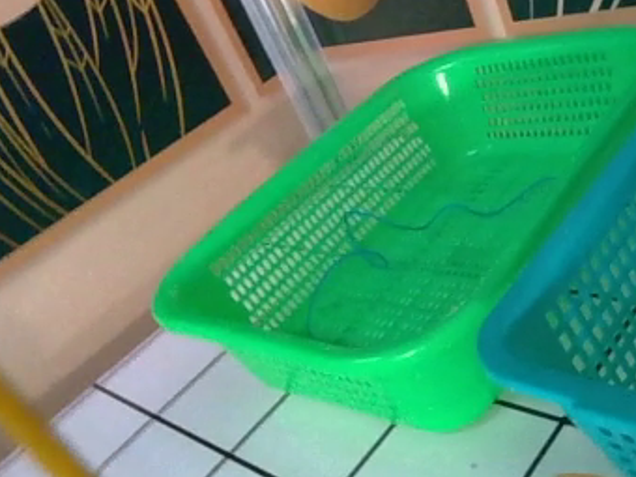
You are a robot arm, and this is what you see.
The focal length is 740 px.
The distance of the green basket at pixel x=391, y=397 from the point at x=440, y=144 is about 34 cm.
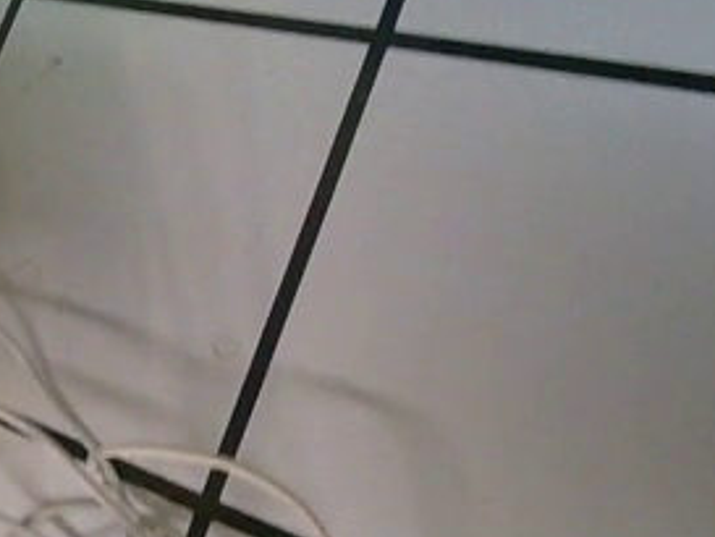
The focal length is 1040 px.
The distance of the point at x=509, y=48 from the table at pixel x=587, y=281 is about 5 cm.
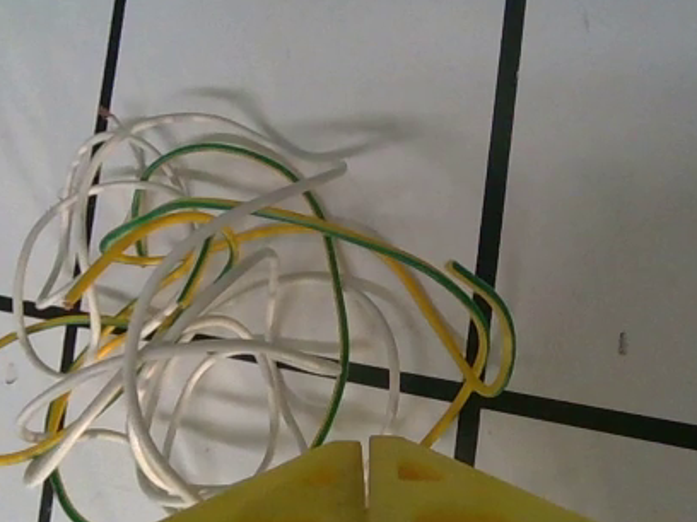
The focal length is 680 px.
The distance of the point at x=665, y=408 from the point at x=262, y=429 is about 8 cm.
